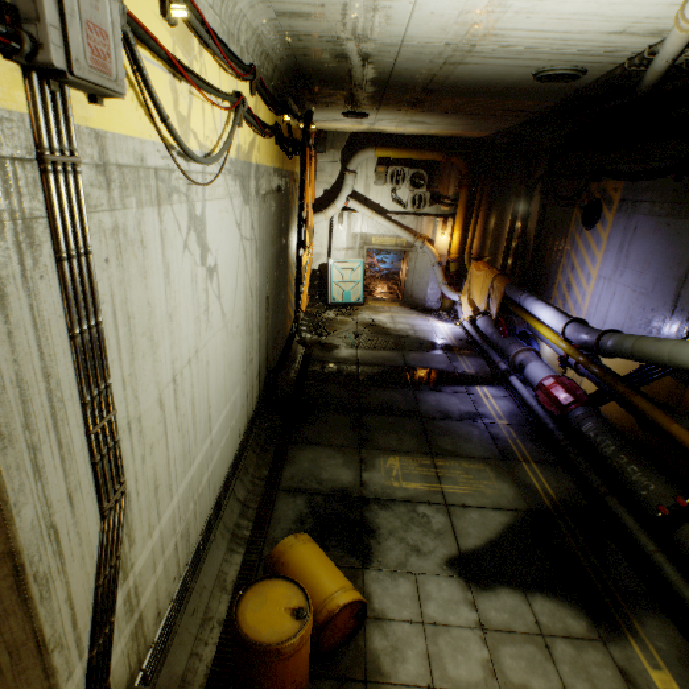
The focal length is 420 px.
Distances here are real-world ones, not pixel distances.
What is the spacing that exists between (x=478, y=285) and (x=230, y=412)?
1314cm

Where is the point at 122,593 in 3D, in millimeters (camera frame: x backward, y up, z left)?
(-3271, -1989, 1783)

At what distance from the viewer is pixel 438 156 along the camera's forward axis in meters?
17.3

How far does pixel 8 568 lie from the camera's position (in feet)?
6.97

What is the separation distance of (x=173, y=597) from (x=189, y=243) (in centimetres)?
373

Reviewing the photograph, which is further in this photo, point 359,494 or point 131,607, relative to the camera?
point 359,494

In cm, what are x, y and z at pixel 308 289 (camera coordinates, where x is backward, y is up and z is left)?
(-1963, 254, 173)

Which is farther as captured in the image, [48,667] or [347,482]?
[347,482]

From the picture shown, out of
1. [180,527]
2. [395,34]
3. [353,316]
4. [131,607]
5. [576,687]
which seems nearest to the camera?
[131,607]

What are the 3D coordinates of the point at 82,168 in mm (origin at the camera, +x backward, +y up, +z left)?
(-2429, 1036, 1546)

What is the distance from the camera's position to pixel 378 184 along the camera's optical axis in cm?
1792

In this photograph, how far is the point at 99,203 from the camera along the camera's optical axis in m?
2.62

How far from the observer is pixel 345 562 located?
6149mm

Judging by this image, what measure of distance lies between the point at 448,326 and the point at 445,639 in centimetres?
1325

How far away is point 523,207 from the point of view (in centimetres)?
1603

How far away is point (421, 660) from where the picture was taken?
4964 millimetres

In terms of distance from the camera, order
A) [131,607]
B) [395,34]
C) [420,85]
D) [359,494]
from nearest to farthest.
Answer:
[131,607] → [395,34] → [359,494] → [420,85]

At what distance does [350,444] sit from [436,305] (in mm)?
12072

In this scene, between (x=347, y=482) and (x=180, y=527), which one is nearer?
(x=180, y=527)

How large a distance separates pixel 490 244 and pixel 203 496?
17301mm

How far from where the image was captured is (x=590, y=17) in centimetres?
523

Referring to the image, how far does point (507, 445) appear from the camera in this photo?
9.46 m

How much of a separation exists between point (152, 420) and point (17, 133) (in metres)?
2.36
